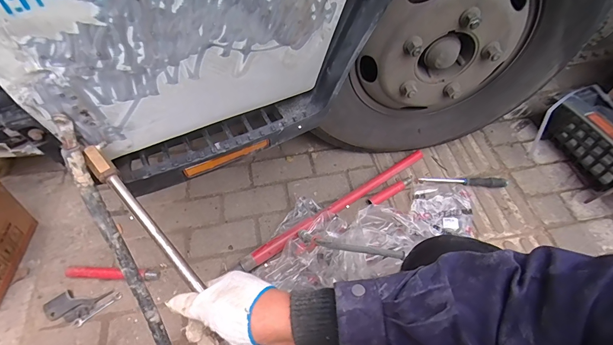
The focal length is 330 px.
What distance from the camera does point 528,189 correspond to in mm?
972

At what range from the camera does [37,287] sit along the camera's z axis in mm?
876

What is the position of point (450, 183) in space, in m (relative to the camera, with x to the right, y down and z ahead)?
(0.428, 0.032, 0.990)

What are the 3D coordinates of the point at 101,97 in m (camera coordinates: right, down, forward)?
(-0.248, -0.090, 0.402)

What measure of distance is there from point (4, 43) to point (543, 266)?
55.2 centimetres

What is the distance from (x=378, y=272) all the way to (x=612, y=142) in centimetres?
71.2

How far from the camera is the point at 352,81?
0.83 metres

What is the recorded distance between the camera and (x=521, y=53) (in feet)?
2.67

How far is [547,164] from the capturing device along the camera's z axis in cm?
103.3

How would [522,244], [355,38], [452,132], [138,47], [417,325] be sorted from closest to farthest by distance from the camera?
[417,325]
[138,47]
[355,38]
[522,244]
[452,132]

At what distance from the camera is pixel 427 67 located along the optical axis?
31.74 inches

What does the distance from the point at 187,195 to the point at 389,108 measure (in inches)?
25.66

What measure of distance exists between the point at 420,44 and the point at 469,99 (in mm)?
282

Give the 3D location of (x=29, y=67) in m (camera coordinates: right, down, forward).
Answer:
(-0.285, -0.108, 0.342)

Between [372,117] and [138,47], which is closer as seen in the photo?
[138,47]

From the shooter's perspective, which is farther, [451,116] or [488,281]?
[451,116]

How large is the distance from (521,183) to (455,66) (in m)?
0.43

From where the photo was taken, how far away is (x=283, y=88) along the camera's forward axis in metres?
0.53

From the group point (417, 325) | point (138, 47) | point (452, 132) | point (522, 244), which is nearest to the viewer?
point (417, 325)

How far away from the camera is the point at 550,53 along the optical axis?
2.617 ft

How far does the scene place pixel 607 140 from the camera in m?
0.87

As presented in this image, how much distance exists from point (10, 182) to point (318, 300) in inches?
48.23

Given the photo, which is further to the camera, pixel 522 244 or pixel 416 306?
pixel 522 244
